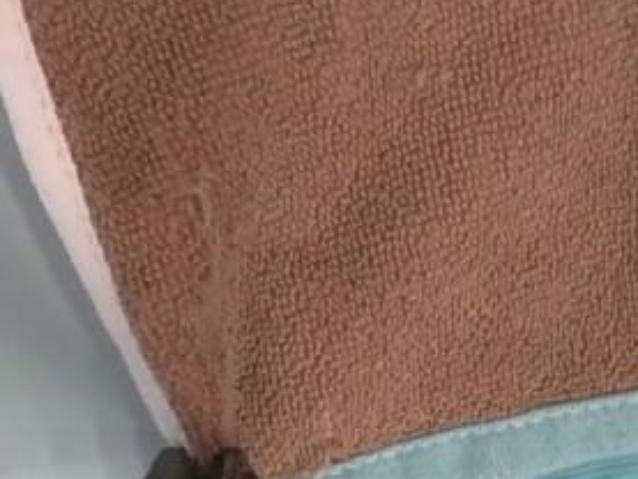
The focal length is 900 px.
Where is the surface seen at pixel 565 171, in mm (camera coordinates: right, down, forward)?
(37, -10, 145)

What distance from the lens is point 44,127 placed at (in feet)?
0.37

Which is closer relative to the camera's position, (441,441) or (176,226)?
(176,226)

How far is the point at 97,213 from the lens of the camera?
12.0 cm

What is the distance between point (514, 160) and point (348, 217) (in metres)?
0.03

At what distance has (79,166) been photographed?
118 mm

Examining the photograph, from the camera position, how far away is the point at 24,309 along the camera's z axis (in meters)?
0.13

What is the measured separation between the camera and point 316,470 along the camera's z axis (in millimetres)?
145

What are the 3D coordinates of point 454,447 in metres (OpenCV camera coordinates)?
(0.023, 0.036, 0.155)

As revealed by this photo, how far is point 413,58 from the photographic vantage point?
13.2 cm

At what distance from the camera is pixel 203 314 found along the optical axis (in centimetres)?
12.9

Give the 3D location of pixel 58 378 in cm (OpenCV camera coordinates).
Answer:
(-4.2, 2.2, 13.7)

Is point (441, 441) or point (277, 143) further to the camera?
point (441, 441)

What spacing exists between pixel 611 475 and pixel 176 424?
85 mm

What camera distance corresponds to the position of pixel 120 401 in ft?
0.47

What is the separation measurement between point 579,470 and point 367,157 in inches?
2.96

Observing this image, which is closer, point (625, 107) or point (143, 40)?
point (143, 40)

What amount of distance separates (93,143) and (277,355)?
0.04 metres

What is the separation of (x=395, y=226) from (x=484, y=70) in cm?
2.5

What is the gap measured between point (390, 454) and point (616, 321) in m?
0.04

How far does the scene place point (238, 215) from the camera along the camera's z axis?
128 millimetres
